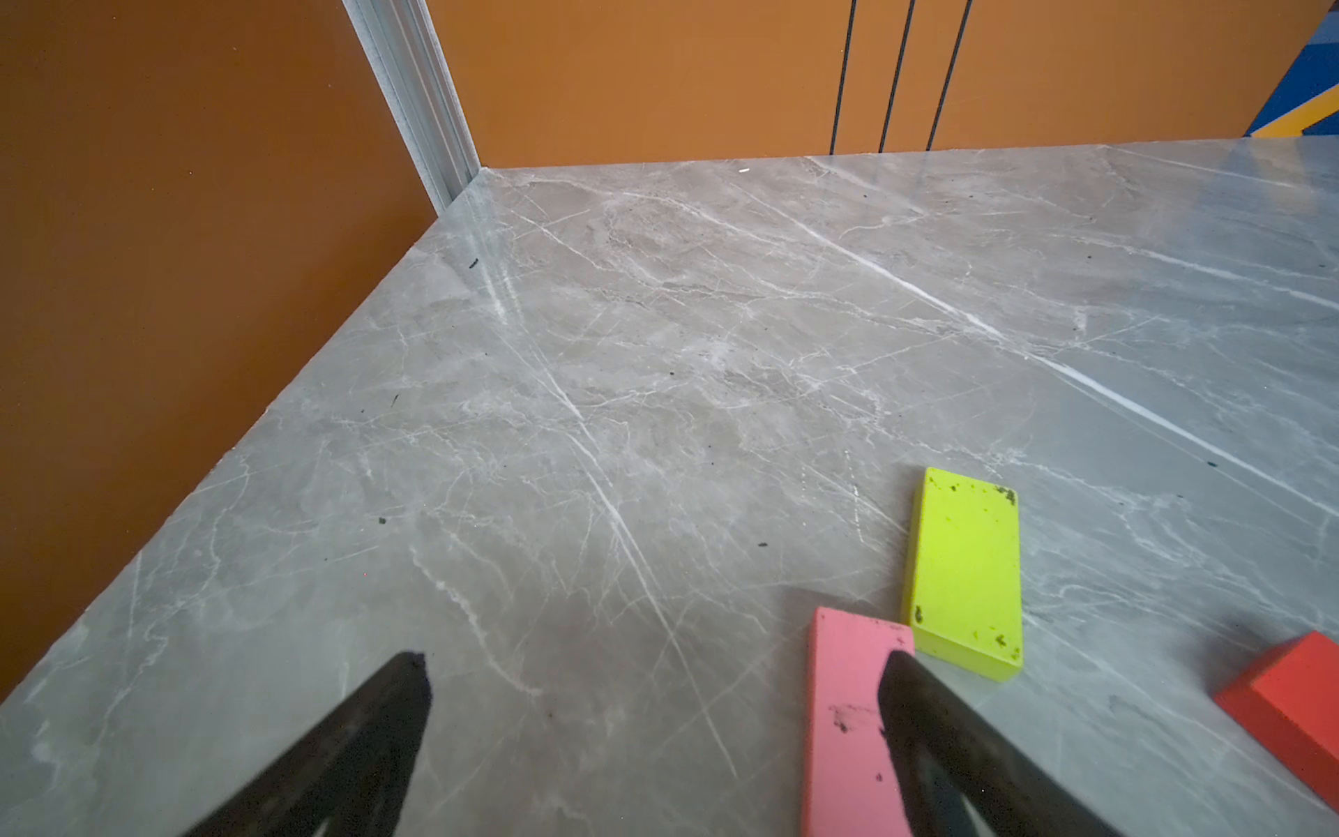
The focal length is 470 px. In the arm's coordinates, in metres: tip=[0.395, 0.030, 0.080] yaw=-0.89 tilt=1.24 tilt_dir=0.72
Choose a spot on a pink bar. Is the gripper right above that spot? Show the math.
Pink bar: at (844, 696)
Going straight down, the gripper lands at: (671, 756)
Gap right in the image ≈ 0.052 m
Gap up in the image ≈ 0.010 m
Image right, in the arm's axes = (cos(yaw), sin(yaw)) = (cos(-0.89), sin(-0.89)) = (0.629, -0.777)
Image up, in the arm's axes = (-sin(yaw), cos(yaw)) = (0.777, 0.629)
Move = gap right × image right + gap up × image up = 0.052 × (0.629, -0.777) + 0.010 × (0.777, 0.629) = (0.040, -0.034) m
Goal = tip + move = (0.395, 0.030) + (0.040, -0.034) = (0.435, -0.004) m
Distance to move = √(0.040² + (-0.034)²) = 0.052 m
Lined up (within 0.02 m)? 0.052 ≥ 0.02, so no
